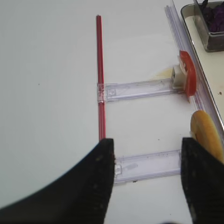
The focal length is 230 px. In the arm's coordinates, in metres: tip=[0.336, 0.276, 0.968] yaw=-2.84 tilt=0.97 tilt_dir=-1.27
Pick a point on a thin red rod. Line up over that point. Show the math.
Thin red rod: at (99, 74)
Spot straight below the gripper: (145, 215)
Gap right in the image: about -0.087 m
Gap up in the image: about 0.242 m
Image right, in the arm's axes = (cos(yaw), sin(yaw)) = (cos(-2.84), sin(-2.84)) = (-0.955, -0.297)
Image up, in the arm's axes = (-sin(yaw), cos(yaw)) = (0.297, -0.955)
Move = gap right * image right + gap up * image up = -0.087 * (-0.955, -0.297) + 0.242 * (0.297, -0.955) = (0.155, -0.205) m
Goal = tip + move = (0.336, 0.276) + (0.155, -0.205) = (0.491, 0.071) m
Length of the move = sqrt(0.155^2 + (-0.205)^2) = 0.257 m
Lined up already (within 0.02 m)? 0.257 >= 0.02, so no
